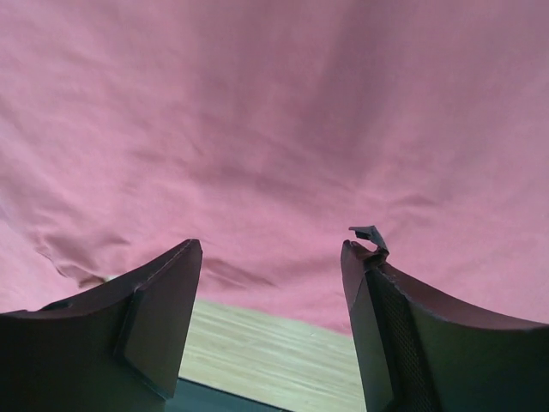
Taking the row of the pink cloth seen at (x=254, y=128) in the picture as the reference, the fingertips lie below it.
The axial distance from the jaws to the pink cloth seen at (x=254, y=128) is 4.8 cm.
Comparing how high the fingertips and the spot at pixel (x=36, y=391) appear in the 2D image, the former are higher.
